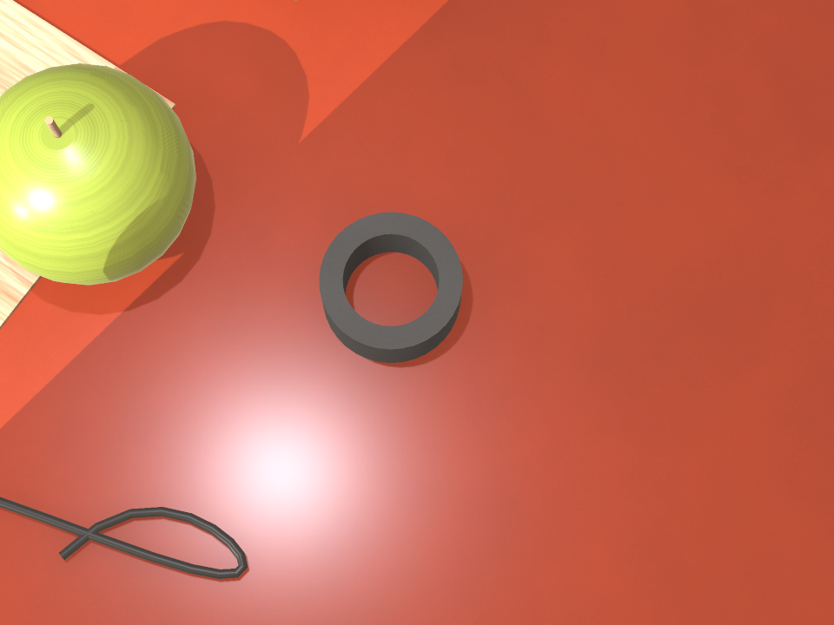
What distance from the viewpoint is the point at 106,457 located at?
0.433m

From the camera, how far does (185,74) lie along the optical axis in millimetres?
471

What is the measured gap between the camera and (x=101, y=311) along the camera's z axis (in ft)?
1.464

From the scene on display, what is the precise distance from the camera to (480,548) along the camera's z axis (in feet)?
1.395

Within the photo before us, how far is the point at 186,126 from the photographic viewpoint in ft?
1.526

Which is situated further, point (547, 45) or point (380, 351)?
point (547, 45)

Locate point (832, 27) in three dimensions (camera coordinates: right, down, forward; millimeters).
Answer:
(153, -105, 477)

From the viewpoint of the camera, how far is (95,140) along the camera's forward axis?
39.2 centimetres

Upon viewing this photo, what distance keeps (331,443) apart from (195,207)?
0.097 m

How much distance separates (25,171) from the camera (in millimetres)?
390

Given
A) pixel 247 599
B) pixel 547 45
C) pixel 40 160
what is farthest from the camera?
pixel 547 45

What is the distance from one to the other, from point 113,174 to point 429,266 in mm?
113

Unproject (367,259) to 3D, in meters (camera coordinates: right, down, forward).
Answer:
(-0.017, -0.018, 0.452)

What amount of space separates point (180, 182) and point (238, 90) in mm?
71

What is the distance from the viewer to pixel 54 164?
1.278 ft

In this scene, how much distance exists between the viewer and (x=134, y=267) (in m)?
0.417

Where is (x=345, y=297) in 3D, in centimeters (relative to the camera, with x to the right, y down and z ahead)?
(-2.4, -0.5, 42.8)

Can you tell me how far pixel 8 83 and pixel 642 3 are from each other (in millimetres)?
233

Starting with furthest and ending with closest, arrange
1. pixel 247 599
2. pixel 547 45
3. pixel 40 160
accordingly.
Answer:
1. pixel 547 45
2. pixel 247 599
3. pixel 40 160

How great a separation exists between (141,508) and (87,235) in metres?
0.093

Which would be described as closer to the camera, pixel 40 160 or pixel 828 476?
pixel 40 160

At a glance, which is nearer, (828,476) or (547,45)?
(828,476)

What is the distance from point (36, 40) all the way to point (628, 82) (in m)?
0.216
